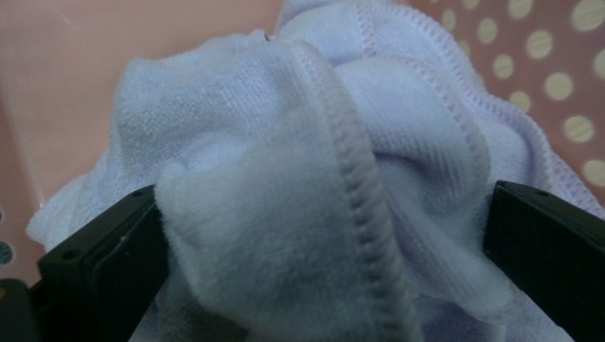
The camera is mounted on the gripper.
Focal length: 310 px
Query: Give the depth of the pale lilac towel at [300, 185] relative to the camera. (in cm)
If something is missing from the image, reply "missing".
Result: 6.7
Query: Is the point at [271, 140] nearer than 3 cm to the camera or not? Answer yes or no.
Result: no
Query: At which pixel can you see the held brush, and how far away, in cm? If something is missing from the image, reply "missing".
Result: missing
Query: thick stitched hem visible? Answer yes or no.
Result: yes
